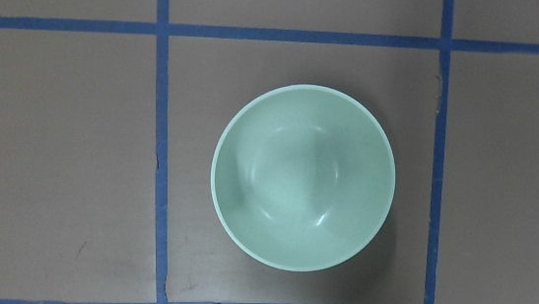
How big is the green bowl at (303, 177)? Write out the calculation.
Actual size ≈ 13.9 cm
Edges: (303, 85), (303, 270)
Apparent size = 270 - 85 = 185 px
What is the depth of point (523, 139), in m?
0.411
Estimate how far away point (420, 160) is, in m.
0.408
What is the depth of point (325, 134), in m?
0.384
